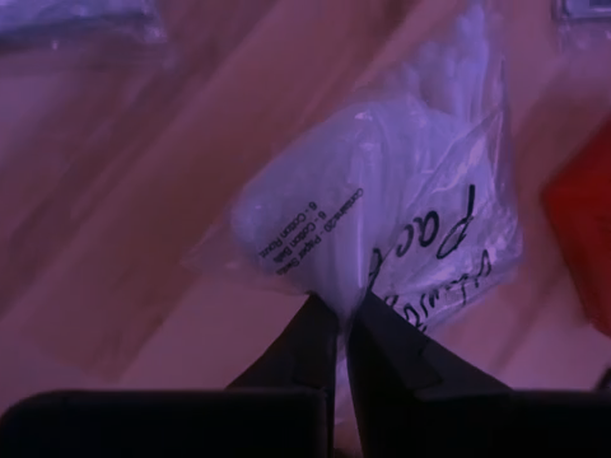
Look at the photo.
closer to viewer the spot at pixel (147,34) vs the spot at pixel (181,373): The spot at pixel (147,34)
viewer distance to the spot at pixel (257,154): 15.8 cm
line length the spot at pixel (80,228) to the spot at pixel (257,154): 6.7 cm
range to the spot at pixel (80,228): 13.6 cm
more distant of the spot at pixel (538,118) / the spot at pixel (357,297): The spot at pixel (538,118)
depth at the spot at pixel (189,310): 15.8 cm
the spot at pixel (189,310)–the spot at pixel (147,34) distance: 9.8 cm
